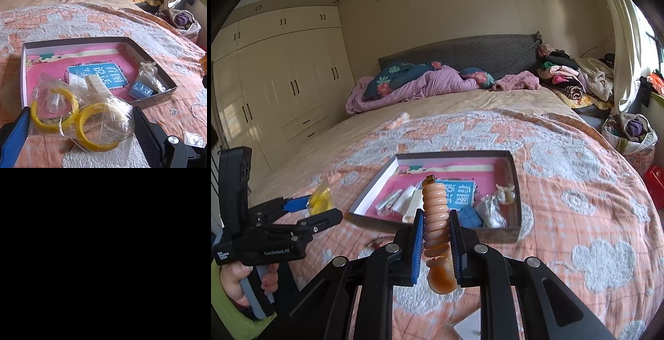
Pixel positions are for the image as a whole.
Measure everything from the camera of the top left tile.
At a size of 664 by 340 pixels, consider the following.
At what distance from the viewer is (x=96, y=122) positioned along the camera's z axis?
0.11m

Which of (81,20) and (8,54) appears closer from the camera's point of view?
(8,54)

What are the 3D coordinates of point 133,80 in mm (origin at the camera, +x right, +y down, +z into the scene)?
(71, -7, 350)

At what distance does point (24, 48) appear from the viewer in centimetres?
31.7

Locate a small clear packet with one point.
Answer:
[194,139]

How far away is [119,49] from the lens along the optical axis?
1.455 ft

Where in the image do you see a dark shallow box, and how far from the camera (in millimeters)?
(164, 75), 338 millimeters

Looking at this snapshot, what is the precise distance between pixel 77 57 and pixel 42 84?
0.27m

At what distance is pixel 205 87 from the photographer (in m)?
0.15

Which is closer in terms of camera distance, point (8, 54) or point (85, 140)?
point (85, 140)

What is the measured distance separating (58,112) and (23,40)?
0.39 m

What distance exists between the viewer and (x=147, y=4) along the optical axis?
5.141 feet

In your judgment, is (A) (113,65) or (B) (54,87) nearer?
(B) (54,87)

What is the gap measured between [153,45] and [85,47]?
0.26 m

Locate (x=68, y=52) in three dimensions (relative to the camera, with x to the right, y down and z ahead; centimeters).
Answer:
(-9.1, -8.2, 38.3)

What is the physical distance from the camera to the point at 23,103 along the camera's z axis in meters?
0.21

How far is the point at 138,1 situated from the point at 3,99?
1.72 m

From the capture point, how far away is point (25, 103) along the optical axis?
0.714ft

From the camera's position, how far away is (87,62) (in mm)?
363
